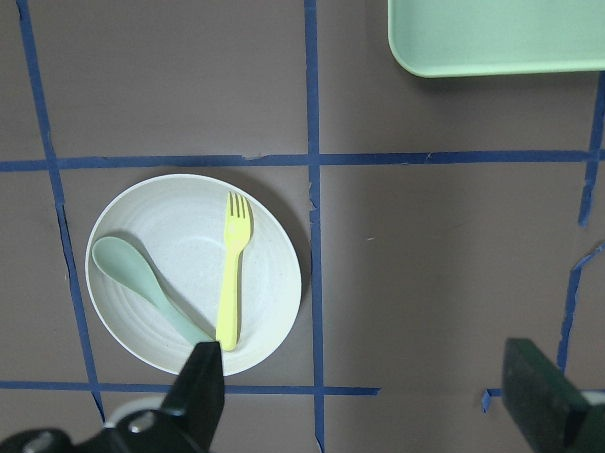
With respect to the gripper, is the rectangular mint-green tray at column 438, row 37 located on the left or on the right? Confirmed: right.
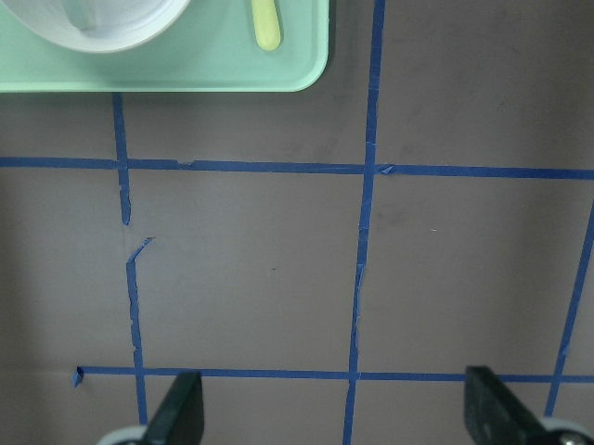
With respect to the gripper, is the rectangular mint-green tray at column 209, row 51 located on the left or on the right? Confirmed: left.
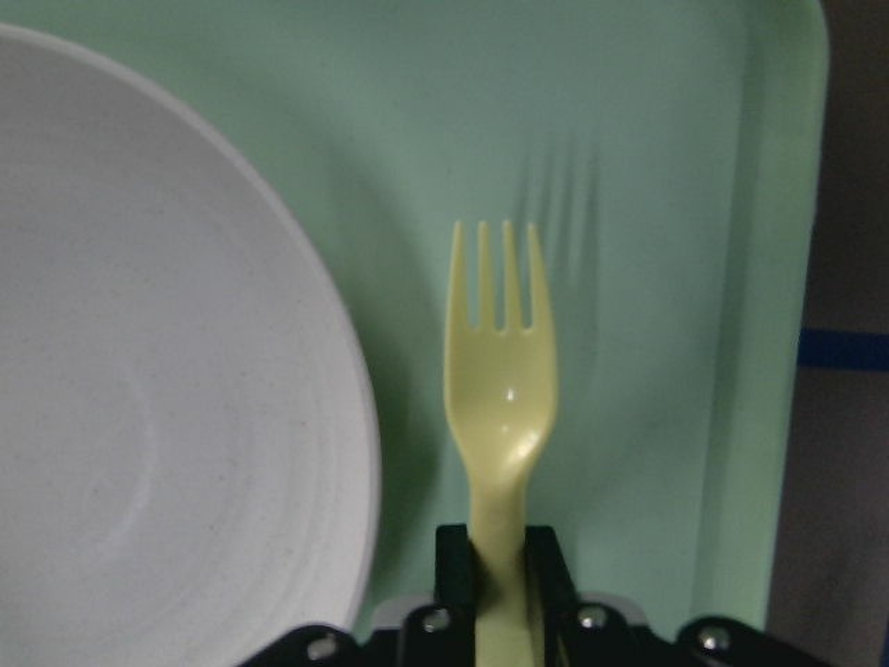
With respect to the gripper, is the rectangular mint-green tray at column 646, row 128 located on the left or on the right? Confirmed: right.
